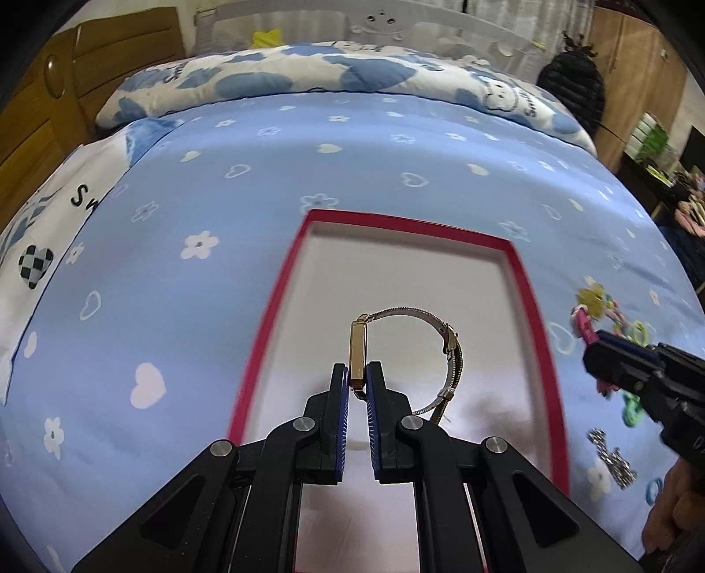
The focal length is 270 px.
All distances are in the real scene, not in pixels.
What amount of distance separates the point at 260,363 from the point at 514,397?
189mm

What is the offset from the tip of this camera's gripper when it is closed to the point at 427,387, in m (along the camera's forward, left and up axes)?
(0.050, -0.050, -0.025)

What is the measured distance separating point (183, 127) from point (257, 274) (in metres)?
0.552

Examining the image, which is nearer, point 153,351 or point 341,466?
point 341,466

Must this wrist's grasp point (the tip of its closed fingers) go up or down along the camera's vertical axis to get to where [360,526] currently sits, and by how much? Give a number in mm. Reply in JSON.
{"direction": "down", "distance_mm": 99}

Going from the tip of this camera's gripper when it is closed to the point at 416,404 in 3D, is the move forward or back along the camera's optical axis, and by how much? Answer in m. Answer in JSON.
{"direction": "forward", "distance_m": 0.042}

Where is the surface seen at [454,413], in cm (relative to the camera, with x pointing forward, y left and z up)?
(16.9, -6.8, -7.8)

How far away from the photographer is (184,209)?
27.7cm

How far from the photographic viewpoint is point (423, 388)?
0.181 metres

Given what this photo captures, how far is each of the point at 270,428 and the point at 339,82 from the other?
0.824 meters

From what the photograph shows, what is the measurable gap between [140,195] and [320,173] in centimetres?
28.9

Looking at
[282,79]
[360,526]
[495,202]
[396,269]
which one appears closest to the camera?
[360,526]

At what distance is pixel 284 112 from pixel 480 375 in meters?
0.609

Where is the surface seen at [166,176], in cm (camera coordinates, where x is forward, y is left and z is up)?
(32.3, 30.5, 20.0)

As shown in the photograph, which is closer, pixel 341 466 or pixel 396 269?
pixel 341 466

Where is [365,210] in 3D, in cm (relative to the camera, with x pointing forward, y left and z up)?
(28.9, -0.9, 10.1)

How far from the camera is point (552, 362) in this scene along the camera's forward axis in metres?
0.166

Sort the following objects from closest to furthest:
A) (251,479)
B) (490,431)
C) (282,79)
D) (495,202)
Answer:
(251,479) < (490,431) < (495,202) < (282,79)

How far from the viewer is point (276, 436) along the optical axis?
0.245 feet

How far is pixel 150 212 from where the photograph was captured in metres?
0.274

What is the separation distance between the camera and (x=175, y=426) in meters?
0.144

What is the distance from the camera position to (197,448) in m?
0.138

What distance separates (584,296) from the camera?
0.242 metres

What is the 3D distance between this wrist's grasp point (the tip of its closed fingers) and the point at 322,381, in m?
0.057

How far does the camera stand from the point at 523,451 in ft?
0.491

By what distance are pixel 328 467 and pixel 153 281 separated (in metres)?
0.252

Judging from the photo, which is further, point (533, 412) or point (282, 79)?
point (282, 79)
